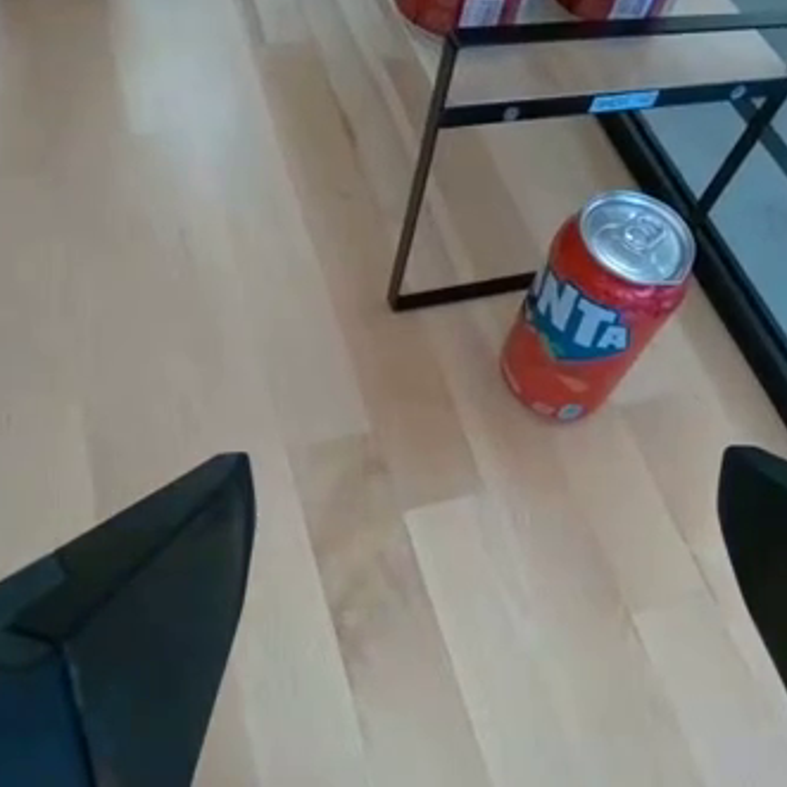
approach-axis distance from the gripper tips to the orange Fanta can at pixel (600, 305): 23.7 cm
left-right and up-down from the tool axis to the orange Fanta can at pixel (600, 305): 7.2 cm to the right / 4.0 cm down
